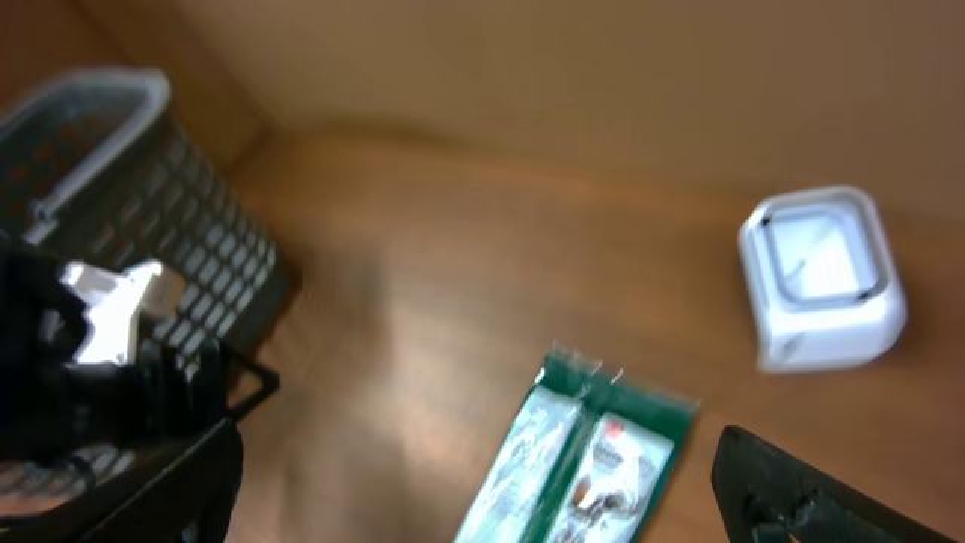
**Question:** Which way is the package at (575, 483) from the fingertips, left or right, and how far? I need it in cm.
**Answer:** right: 8.0

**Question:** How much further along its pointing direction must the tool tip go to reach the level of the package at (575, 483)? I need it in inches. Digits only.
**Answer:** 8.9

